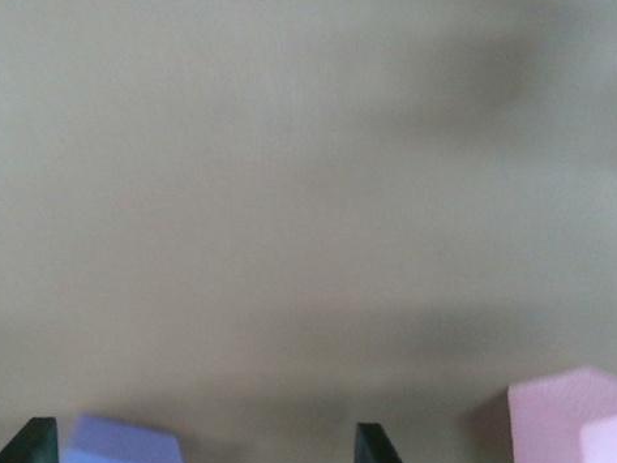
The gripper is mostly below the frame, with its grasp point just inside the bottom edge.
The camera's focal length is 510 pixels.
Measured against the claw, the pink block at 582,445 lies right.
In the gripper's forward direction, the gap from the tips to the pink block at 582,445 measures 0.103 meters.
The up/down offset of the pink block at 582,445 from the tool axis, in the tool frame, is 0.050 meters down.
